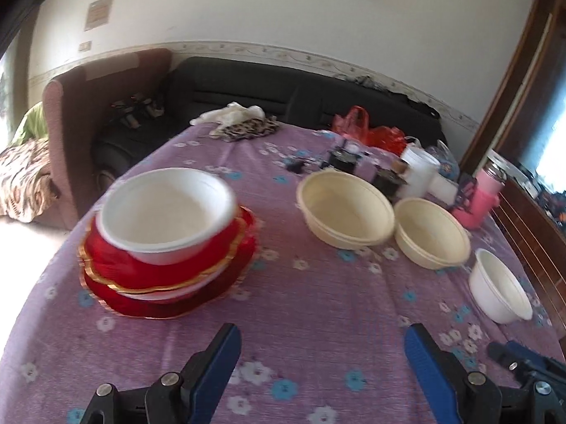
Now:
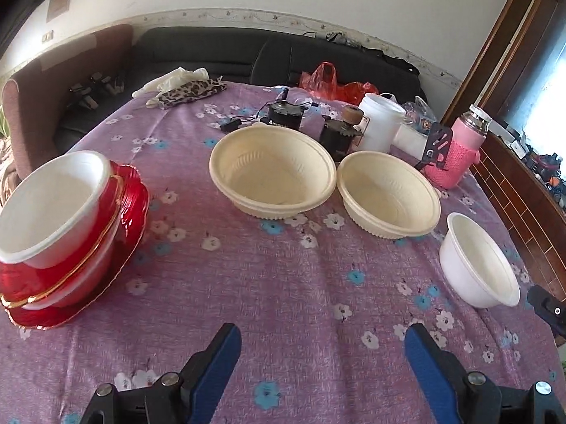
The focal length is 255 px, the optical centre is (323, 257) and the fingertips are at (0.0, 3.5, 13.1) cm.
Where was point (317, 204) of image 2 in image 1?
[383, 239]
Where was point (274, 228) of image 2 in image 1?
[348, 256]
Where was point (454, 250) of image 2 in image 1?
[482, 277]
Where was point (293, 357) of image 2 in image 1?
[372, 353]
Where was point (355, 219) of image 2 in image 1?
[406, 253]
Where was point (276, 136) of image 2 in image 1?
[345, 182]
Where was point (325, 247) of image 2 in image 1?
[386, 273]
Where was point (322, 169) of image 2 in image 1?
[383, 211]
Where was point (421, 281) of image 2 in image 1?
[456, 301]
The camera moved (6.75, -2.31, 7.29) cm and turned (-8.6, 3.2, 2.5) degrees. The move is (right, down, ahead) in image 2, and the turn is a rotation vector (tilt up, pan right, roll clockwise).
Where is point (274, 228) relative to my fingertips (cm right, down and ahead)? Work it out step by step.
In image 1: (348, 256)
Lens distortion: small
Corrected for the turn = (348, 256) rotated by (8.6, -3.2, -2.5) degrees = (333, 217)
Disparity in x = 333 - 274 = 59 px
Pixels from centre = 333 - 323 = 10 px
Depth = (focal length * move right - pixels from centre * move ahead) / disparity = (255 * 6.75 - 10 * 7.29) / 59 = (1721.25 - 72.9) / 59 = 1648.35 / 59 = 27.9 cm
Right of the camera: about -5.5 cm
Down from the camera: about -3.3 cm
Offset = (right, down, depth) - fingertips = (-5.5, -3.3, 27.9) - (0.0, 3.5, 13.1) = (-5.5, -6.8, 14.8) cm
Between the fingers? no
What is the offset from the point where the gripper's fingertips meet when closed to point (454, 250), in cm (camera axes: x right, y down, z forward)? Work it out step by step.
In image 1: (482, 277)
Lens distortion: too large to triangulate
Depth by eye: about 26.9 cm
Right of the camera: about 15.3 cm
Down from the camera: about -0.8 cm
Offset = (right, down, depth) - fingertips = (15.3, -0.8, 26.9) - (0.0, 3.5, 13.1) = (15.3, -4.3, 13.8) cm
Between the fingers? no
